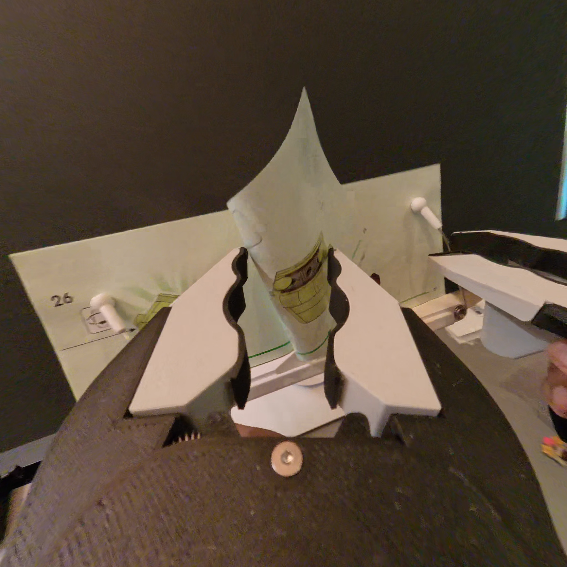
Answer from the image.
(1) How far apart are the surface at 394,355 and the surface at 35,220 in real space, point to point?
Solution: roughly 16.8 centimetres
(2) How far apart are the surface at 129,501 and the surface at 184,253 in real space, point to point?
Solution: roughly 12.2 centimetres
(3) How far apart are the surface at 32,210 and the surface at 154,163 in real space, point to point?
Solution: roughly 6.0 centimetres
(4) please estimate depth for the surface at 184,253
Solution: roughly 15.1 centimetres
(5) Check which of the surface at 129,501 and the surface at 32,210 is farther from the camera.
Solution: the surface at 32,210
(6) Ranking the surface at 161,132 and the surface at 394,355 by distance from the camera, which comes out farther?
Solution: the surface at 161,132
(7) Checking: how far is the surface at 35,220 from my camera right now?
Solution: roughly 13.0 centimetres
